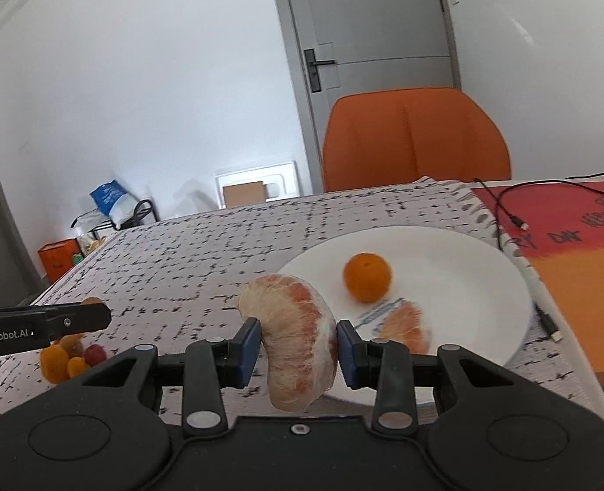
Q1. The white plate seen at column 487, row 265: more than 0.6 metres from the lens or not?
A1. Nope.

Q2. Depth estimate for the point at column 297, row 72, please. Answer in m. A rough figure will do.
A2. 1.5 metres.

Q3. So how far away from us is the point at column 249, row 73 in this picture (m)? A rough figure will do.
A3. 1.5 metres or so.

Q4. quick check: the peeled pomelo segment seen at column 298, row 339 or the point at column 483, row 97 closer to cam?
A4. The peeled pomelo segment seen at column 298, row 339, it seems.

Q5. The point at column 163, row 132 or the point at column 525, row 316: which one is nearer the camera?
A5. I'd say the point at column 525, row 316.

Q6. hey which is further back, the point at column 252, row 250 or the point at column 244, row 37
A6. The point at column 244, row 37 is the farther one.

